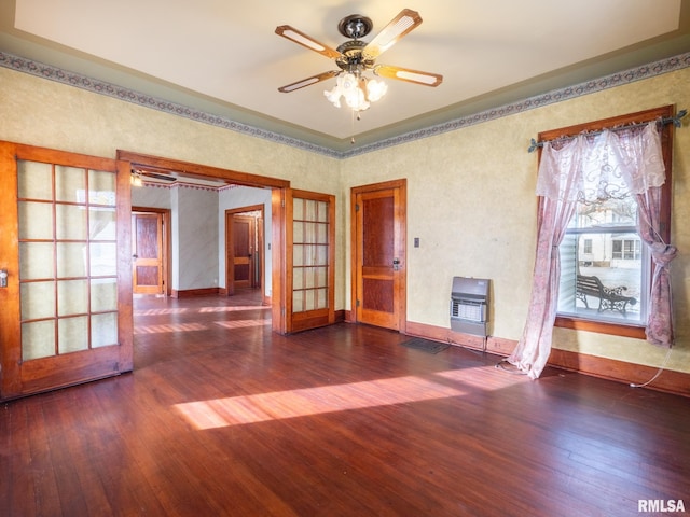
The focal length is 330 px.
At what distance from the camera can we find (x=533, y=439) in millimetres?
2172

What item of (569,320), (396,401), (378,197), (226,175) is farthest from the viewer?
(378,197)

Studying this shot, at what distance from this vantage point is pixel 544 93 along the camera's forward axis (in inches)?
138

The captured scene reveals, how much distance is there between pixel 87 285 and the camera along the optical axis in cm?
312

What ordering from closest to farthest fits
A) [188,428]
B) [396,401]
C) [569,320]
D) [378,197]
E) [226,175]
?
[188,428], [396,401], [569,320], [226,175], [378,197]

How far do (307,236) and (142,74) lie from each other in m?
2.84

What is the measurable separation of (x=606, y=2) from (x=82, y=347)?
494 centimetres

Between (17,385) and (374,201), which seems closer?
(17,385)

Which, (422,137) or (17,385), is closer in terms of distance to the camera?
(17,385)

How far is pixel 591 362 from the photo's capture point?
328cm

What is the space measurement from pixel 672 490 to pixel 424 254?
10.5 feet

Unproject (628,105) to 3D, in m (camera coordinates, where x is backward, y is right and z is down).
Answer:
(-3.07, 2.60, -1.41)

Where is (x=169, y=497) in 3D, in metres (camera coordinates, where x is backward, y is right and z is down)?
(-1.67, -0.87, 1.19)

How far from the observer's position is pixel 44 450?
204 centimetres

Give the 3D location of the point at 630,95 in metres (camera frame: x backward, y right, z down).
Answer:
(-3.06, 2.61, -1.50)

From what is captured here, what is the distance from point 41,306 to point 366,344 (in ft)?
10.9

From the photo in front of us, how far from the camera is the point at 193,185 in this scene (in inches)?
322

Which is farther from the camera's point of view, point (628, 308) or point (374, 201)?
point (374, 201)

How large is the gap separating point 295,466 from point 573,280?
322cm

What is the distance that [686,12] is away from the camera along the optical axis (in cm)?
229

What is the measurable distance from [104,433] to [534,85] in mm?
4682

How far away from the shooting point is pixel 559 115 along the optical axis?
11.4 feet

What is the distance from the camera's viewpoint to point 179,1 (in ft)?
7.25
